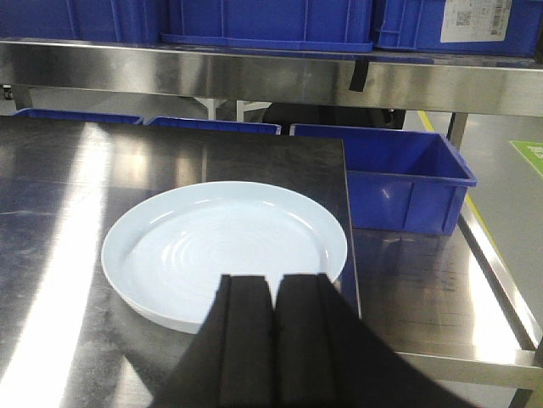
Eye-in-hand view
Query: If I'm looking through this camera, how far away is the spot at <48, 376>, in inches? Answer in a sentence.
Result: From the lens, the spot at <48, 376> is about 9.5 inches away.
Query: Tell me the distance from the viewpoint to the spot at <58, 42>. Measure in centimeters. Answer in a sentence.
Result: Along the camera's viewing axis, the spot at <58, 42> is 58.2 centimeters out.
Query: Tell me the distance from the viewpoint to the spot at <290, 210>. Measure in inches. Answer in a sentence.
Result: The spot at <290, 210> lies at roughly 15.1 inches from the camera.
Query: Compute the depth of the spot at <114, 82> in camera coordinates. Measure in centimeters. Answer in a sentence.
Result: The spot at <114, 82> appears at a camera distance of 57.3 centimeters.
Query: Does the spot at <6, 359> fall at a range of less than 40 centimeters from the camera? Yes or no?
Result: Yes.
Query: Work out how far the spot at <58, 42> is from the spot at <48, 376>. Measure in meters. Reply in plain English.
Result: Straight-line distance, the spot at <58, 42> to the spot at <48, 376>: 0.490 meters.
